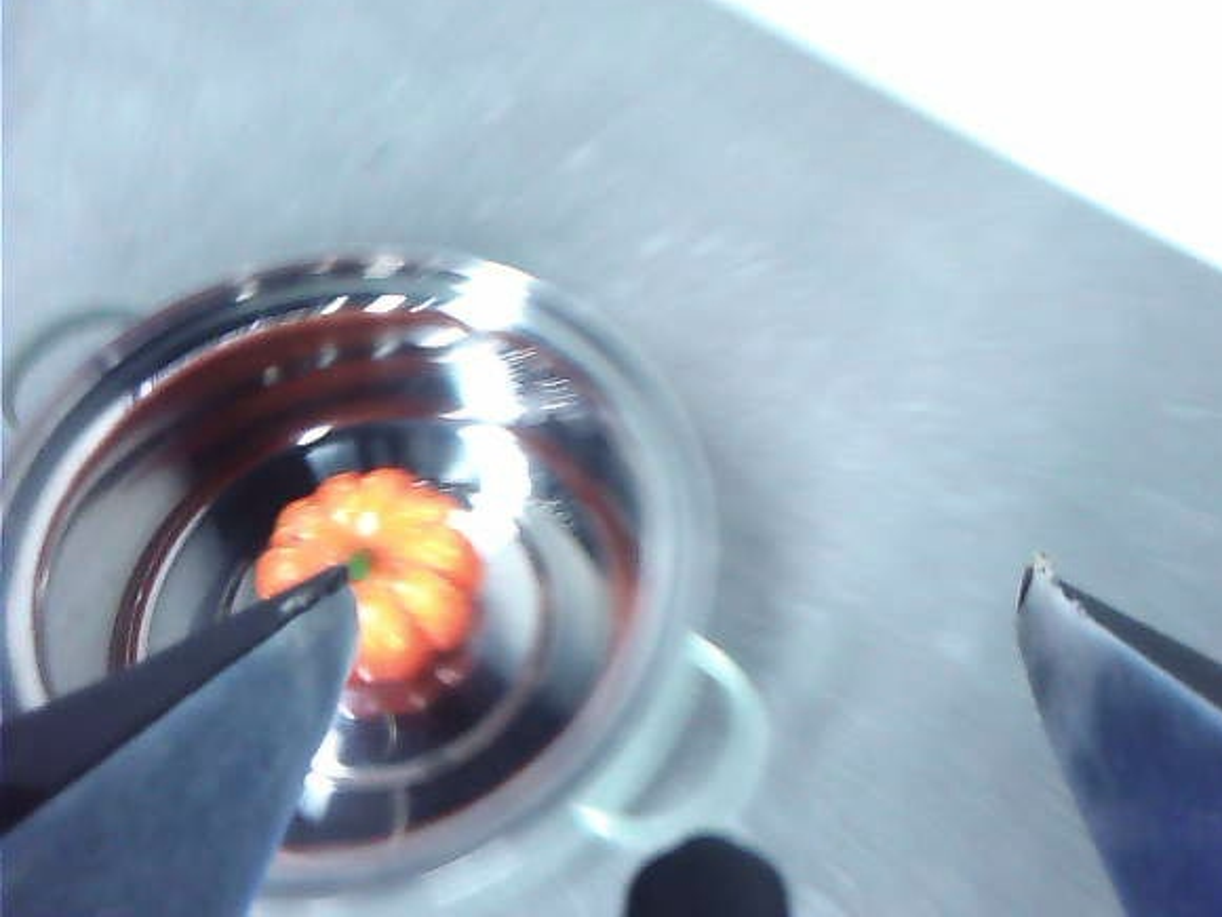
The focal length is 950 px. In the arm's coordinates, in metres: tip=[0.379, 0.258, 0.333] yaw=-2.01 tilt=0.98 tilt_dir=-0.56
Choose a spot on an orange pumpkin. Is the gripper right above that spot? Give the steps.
Orange pumpkin: at (382, 525)
Spot straight below the gripper: (574, 845)
Gap right in the picture ≈ -0.077 m
Gap up in the picture ≈ 0.104 m
Picture right, in the arm's axes = (cos(yaw), sin(yaw)) = (cos(-2.01), sin(-2.01)) = (-0.425, -0.905)
Picture up, in the arm's axes = (-sin(yaw), cos(yaw)) = (0.905, -0.425)
Move = gap right × picture right + gap up × picture up = -0.077 × (-0.425, -0.905) + 0.104 × (0.905, -0.425) = (0.127, 0.025) m
Goal = tip + move = (0.379, 0.258) + (0.127, 0.025) = (0.506, 0.283) m
Distance to move = √(0.127² + 0.025²) = 0.129 m
Lined up (within 0.02 m)? 0.129 ≥ 0.02, so no
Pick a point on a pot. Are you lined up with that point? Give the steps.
Pot: at (456, 374)
Spot straight below the gripper: (574, 845)
Gap right in the picture ≈ -0.061 m
Gap up in the picture ≈ 0.182 m
Picture right, in the arm's axes = (cos(yaw), sin(yaw)) = (cos(-2.01), sin(-2.01)) = (-0.425, -0.905)
Picture up, in the arm's axes = (-sin(yaw), cos(yaw)) = (0.905, -0.425)
Move = gap right × picture right + gap up × picture up = -0.061 × (-0.425, -0.905) + 0.182 × (0.905, -0.425) = (0.191, -0.022) m
Goal = tip + move = (0.379, 0.258) + (0.191, -0.022) = (0.570, 0.236) m
Distance to move = √(0.191² + (-0.022)²) = 0.192 m
Lined up (within 0.02 m)? 0.192 ≥ 0.02, so no
